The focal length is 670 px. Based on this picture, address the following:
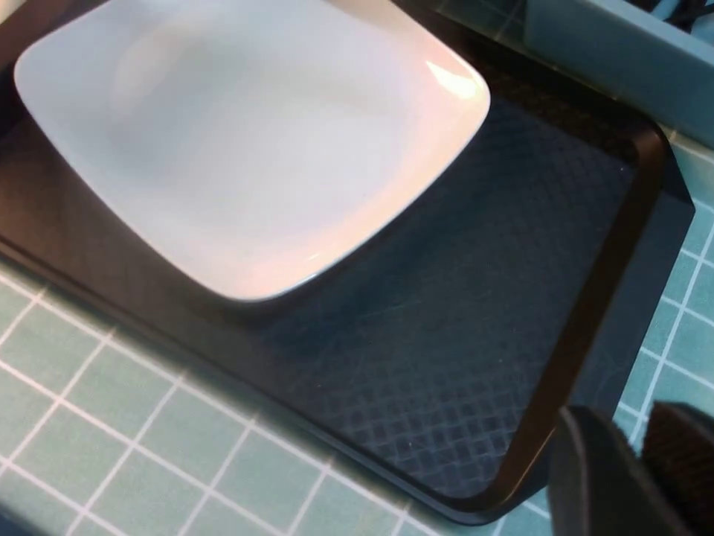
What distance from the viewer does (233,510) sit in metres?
0.352

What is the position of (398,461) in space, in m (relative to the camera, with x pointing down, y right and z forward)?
(0.105, 0.022, 0.365)

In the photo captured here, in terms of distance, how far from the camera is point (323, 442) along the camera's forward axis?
14.43 inches

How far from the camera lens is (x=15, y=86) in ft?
1.382

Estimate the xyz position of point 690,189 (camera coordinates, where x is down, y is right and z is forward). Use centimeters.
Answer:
(-5.4, 22.9, 45.8)

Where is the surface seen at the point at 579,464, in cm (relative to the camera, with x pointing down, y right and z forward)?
(2.6, 3.0, 8.9)

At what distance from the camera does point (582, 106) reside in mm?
473

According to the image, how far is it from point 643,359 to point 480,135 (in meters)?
0.181

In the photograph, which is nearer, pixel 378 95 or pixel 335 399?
pixel 335 399

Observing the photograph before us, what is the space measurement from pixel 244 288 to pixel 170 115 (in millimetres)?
134

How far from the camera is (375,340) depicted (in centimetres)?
39.3

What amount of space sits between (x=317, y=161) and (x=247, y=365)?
13.3 centimetres

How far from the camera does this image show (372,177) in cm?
41.5

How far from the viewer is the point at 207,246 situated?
391 mm

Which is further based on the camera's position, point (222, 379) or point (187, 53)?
point (187, 53)

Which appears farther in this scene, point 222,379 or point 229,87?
point 229,87

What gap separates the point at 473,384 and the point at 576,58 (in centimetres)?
24.2

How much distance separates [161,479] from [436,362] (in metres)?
0.162

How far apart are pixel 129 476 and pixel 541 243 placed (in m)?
0.277

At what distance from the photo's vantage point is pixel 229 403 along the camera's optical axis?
37.5 centimetres

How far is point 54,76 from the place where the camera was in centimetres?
43.4
